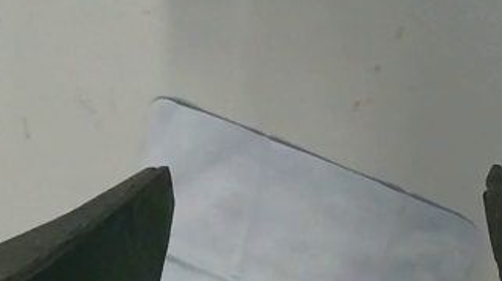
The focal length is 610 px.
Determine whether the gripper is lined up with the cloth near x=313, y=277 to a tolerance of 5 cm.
No.
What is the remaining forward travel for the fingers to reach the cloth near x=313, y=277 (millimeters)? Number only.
17
